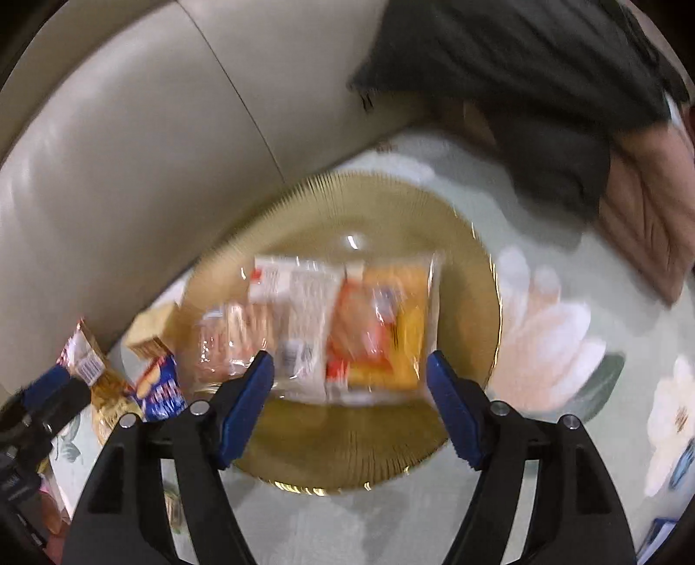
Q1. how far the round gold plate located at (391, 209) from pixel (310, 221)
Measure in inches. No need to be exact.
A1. ~3 inches.

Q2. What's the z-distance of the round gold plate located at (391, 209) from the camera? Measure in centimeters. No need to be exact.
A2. ~23 centimeters.

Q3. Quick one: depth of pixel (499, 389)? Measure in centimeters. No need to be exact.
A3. ~19 centimeters.

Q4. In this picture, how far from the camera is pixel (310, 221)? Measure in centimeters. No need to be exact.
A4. ~25 centimeters.

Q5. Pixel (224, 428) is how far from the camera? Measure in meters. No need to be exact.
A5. ~0.07 meters.

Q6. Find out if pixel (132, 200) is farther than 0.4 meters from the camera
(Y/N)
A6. N.

